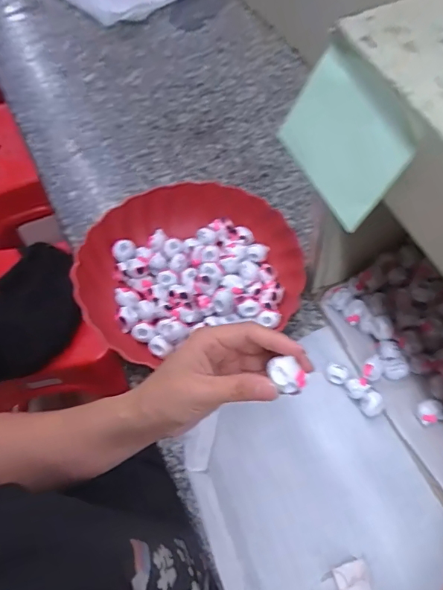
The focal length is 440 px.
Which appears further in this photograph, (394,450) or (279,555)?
(394,450)

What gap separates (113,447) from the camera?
32.8 cm

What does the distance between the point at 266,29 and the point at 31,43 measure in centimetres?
40.9

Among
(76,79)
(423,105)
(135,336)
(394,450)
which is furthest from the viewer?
(76,79)

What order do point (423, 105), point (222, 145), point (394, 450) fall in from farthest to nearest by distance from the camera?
1. point (222, 145)
2. point (394, 450)
3. point (423, 105)

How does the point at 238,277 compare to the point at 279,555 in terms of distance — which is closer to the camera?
the point at 279,555

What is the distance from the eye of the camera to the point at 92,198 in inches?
25.86

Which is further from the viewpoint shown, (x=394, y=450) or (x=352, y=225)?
(x=394, y=450)

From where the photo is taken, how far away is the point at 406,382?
1.405ft

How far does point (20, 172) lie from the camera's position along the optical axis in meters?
1.218

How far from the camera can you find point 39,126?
755 mm

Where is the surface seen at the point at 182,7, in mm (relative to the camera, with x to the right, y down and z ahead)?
(-54, -507, 939)

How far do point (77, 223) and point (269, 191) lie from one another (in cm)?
25.6

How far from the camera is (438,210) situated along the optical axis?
0.801 feet

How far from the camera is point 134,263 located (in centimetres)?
52.8

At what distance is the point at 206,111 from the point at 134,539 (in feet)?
2.093

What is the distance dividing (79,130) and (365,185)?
56.3 cm

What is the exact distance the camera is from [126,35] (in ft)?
2.921

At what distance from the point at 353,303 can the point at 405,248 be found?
0.292 feet

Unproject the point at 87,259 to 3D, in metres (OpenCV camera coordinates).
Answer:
(-0.150, -0.031, 0.562)

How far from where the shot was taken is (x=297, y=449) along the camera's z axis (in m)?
0.409

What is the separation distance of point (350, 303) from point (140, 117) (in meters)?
0.465

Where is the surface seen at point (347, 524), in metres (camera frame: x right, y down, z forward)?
(0.118, 0.216, 0.362)
